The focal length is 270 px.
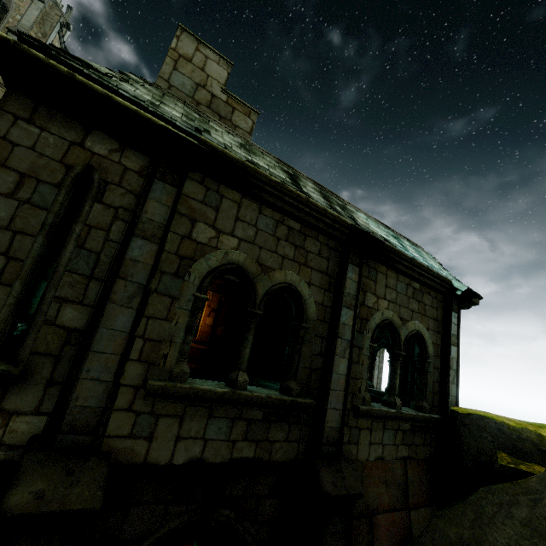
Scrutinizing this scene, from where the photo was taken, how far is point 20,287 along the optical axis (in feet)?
9.93

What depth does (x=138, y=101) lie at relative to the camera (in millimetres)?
3951

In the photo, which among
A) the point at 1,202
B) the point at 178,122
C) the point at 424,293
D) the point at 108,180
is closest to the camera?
the point at 1,202

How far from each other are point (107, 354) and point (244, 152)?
4.37 meters

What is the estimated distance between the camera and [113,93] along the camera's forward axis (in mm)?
3785

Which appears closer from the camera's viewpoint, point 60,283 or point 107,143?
point 60,283

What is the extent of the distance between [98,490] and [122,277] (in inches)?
90.3

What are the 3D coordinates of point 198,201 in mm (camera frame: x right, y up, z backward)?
(-1120, 1069, -4098)

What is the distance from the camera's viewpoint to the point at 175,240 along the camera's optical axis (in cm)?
386

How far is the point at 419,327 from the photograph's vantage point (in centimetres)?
664

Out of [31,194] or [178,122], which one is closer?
[31,194]

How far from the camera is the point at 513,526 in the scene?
13.4 feet

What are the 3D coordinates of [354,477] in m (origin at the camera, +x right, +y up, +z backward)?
(1.33, -3.35, -4.47)

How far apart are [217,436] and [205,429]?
0.21m

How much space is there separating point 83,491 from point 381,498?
512 centimetres

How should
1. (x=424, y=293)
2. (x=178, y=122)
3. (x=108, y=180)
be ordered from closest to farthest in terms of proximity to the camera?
1. (x=108, y=180)
2. (x=178, y=122)
3. (x=424, y=293)

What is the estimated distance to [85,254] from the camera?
11.1 ft

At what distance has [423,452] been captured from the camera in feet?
20.2

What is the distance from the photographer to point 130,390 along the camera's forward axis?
3.35 metres

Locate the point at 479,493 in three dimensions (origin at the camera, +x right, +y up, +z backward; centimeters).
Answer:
(352, -377, -467)

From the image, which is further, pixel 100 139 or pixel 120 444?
pixel 100 139

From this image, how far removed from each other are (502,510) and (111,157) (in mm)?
7852

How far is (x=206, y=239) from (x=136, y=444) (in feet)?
9.10
